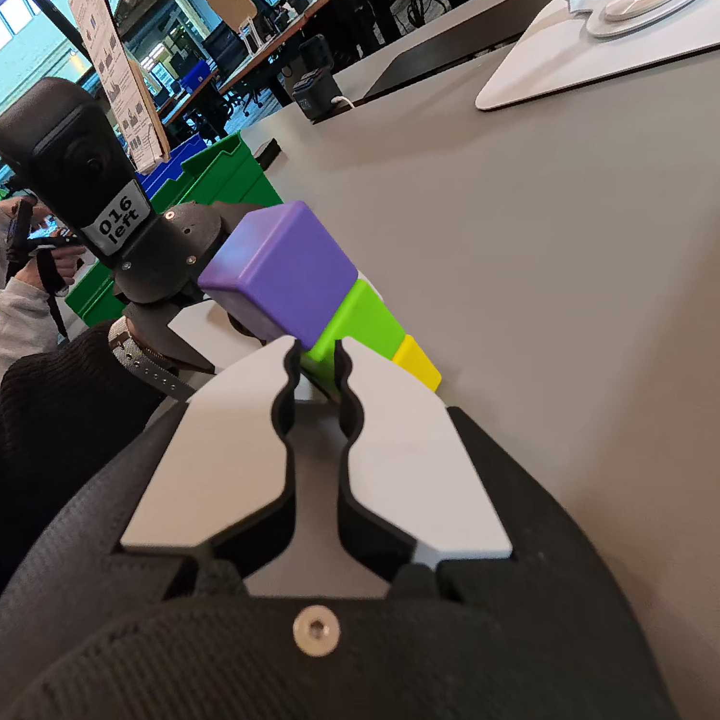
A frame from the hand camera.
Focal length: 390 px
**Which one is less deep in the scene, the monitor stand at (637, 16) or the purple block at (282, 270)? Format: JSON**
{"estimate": "purple block"}

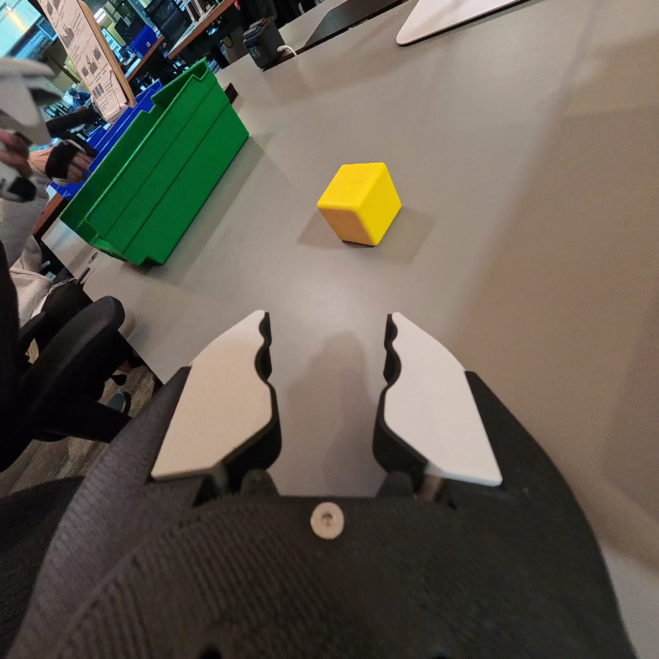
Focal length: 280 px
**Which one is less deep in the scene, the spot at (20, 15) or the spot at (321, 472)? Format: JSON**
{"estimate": "spot at (321, 472)"}

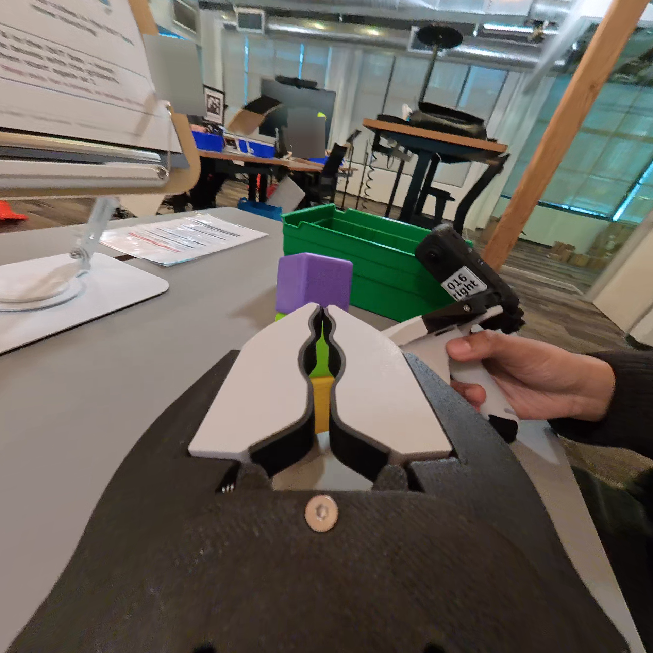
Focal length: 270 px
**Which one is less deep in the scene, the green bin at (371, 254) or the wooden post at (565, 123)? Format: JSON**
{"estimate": "green bin"}

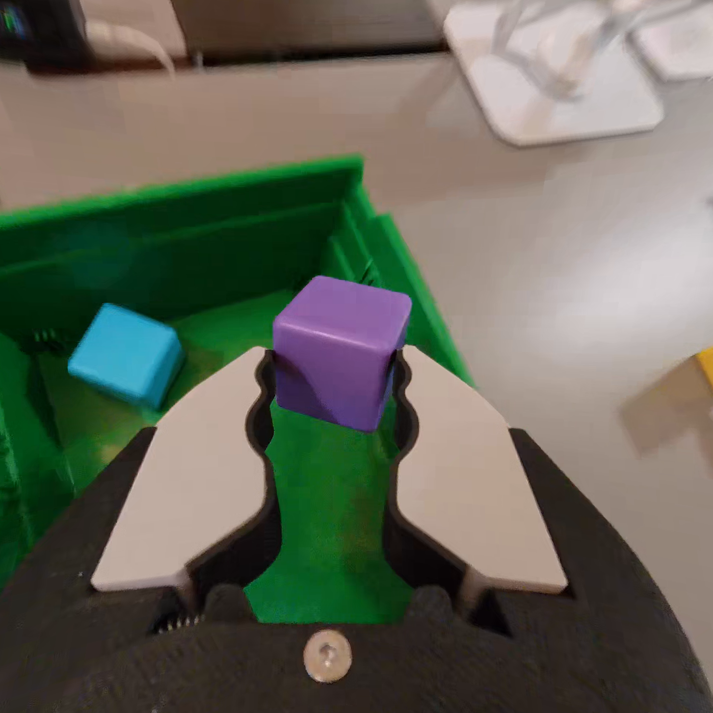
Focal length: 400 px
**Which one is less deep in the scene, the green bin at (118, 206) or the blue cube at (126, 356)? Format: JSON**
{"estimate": "green bin"}

